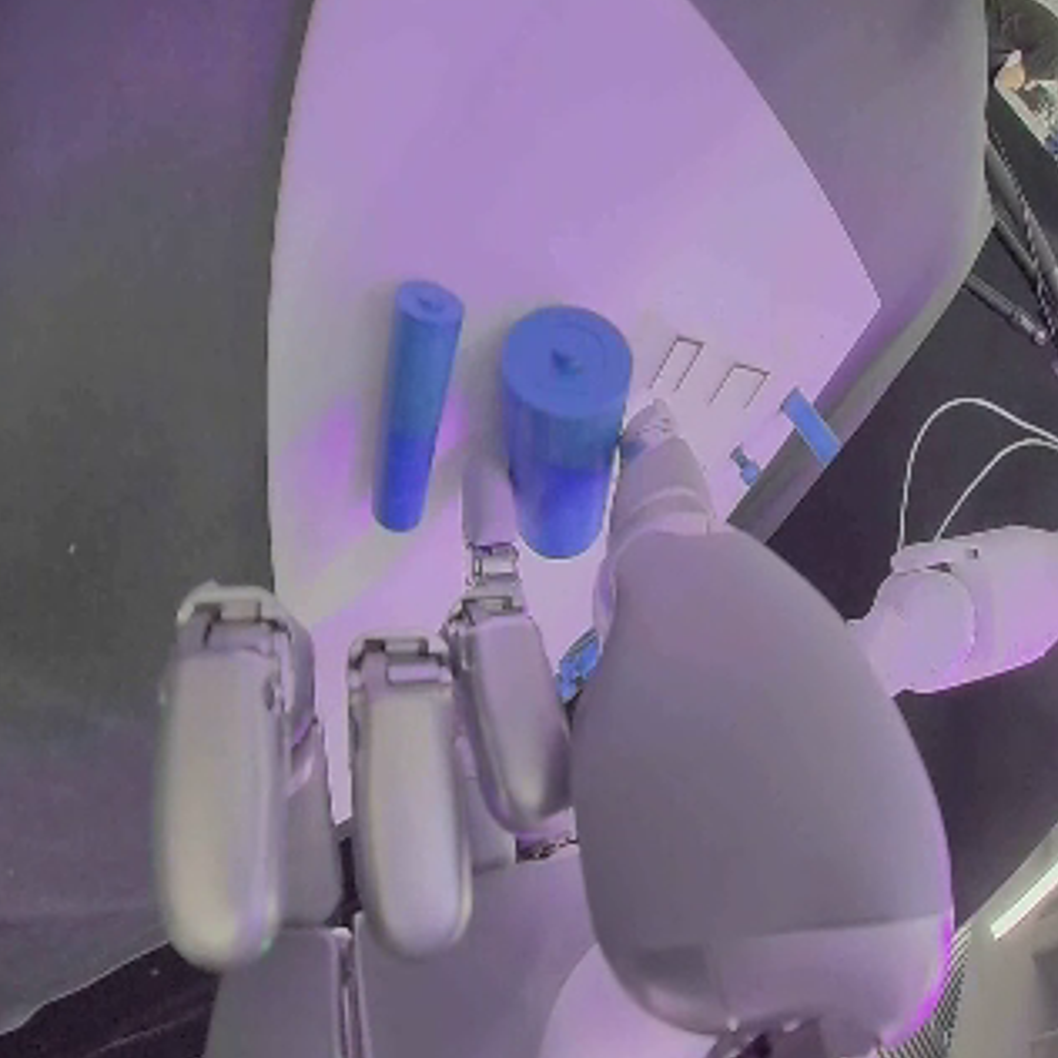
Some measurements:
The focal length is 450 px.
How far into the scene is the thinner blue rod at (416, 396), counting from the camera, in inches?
3.4in
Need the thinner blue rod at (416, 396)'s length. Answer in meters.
0.049m
